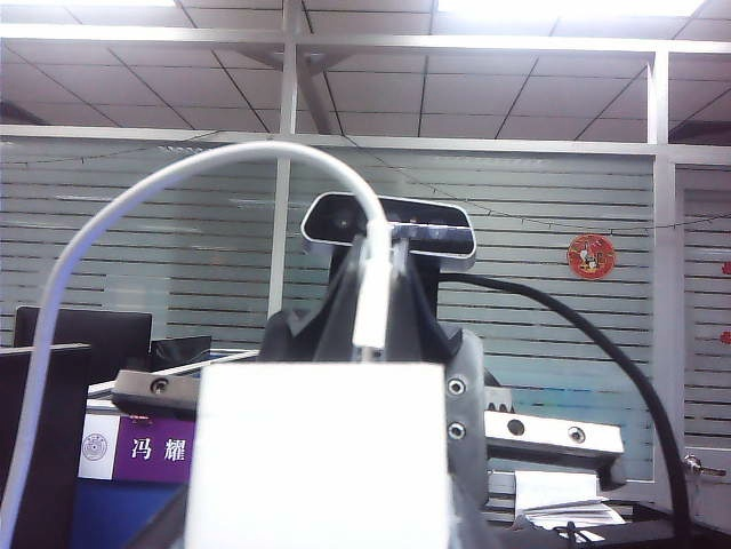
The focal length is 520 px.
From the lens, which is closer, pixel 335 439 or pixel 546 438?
pixel 335 439

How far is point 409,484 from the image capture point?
0.083m

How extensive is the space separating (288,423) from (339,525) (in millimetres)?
17

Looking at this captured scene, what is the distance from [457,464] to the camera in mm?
190

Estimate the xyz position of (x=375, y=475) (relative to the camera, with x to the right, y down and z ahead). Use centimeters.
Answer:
(0.0, 3.2, 8.3)

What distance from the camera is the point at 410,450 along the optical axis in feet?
0.277

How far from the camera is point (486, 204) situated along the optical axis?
106.9cm

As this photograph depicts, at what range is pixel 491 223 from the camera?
106.0 cm

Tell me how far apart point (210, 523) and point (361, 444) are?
0.026 m

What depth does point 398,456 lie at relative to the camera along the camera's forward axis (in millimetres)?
84

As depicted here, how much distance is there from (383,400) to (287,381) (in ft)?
0.053

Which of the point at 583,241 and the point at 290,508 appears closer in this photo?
the point at 290,508

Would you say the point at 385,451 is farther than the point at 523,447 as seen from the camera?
No

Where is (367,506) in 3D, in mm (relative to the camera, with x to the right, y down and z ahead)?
(-1, 36, 81)

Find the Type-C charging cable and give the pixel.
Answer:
(123, 204)

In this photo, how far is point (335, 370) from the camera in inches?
3.43

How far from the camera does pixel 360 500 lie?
3.21 inches
